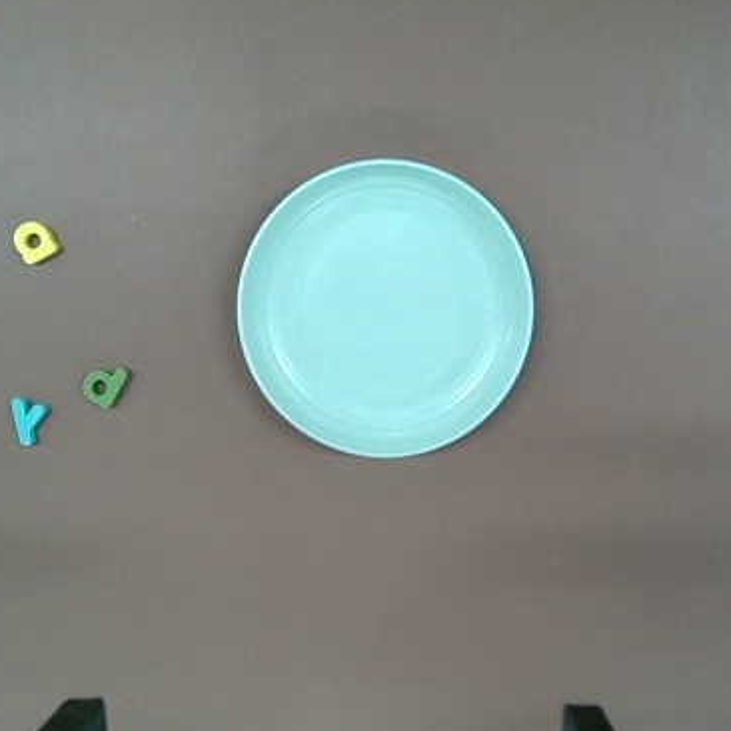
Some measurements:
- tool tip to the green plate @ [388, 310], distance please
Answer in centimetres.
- 40.4 cm
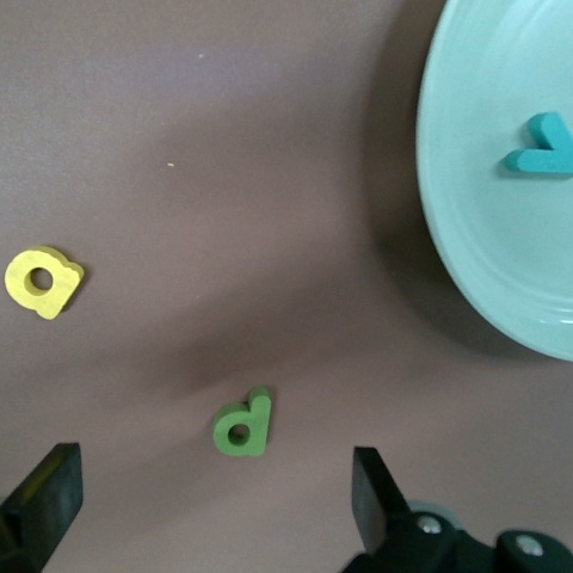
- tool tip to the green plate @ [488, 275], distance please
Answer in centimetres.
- 12.8 cm
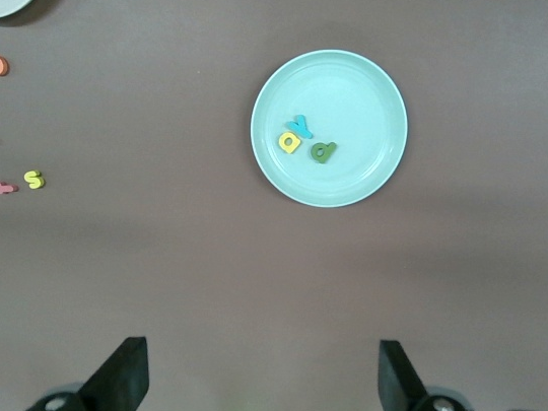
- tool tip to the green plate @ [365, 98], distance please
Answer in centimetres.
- 40.6 cm
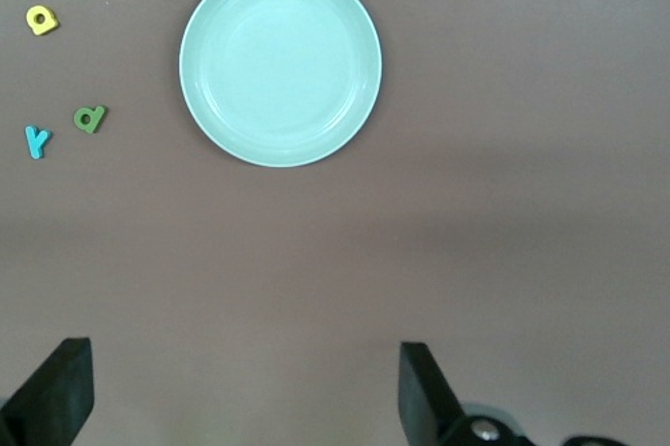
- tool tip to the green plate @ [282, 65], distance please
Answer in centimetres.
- 40.2 cm
